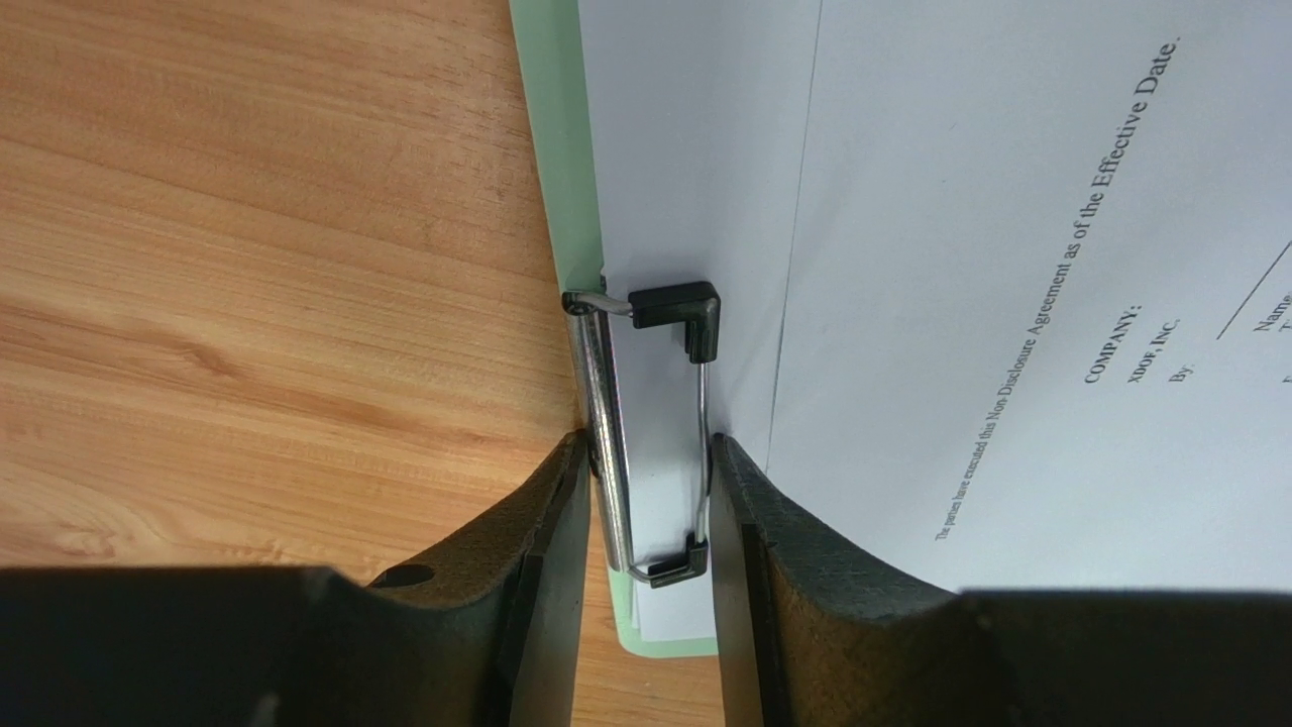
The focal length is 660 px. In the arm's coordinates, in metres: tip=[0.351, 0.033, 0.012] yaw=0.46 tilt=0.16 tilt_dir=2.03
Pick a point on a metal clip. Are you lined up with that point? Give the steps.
Metal clip: pixel (679, 304)
Going straight down, the gripper lands at: (651, 453)
Error right in the image ~ 0.005 m
Error up in the image ~ 0.043 m
Image right, in the arm's axes = (cos(yaw), sin(yaw)) = (cos(0.46), sin(0.46)) = (0.896, 0.444)
Image up, in the arm's axes = (-sin(yaw), cos(yaw)) = (-0.444, 0.896)
Move = error right * image right + error up * image up = 0.005 * (0.896, 0.444) + 0.043 * (-0.444, 0.896) = (-0.015, 0.041) m
Goal = tip + move = (0.351, 0.033) + (-0.015, 0.041) = (0.336, 0.074) m
Distance to move = sqrt((-0.015)**2 + 0.041**2) = 0.044 m
Lined up (within 0.02 m)? 0.044 >= 0.02, so no
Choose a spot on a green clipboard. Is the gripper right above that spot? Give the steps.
Green clipboard: pixel (571, 200)
Going straight down, the gripper lands at: (651, 453)
Error right in the image ~ -0.013 m
Error up in the image ~ 0.061 m
Image right, in the arm's axes = (cos(yaw), sin(yaw)) = (cos(0.46), sin(0.46)) = (0.896, 0.444)
Image up, in the arm's axes = (-sin(yaw), cos(yaw)) = (-0.444, 0.896)
Move = error right * image right + error up * image up = -0.013 * (0.896, 0.444) + 0.061 * (-0.444, 0.896) = (-0.039, 0.049) m
Goal = tip + move = (0.351, 0.033) + (-0.039, 0.049) = (0.312, 0.082) m
Distance to move = sqrt((-0.039)**2 + 0.049**2) = 0.063 m
Lined up (within 0.02 m)? 0.063 >= 0.02, so no
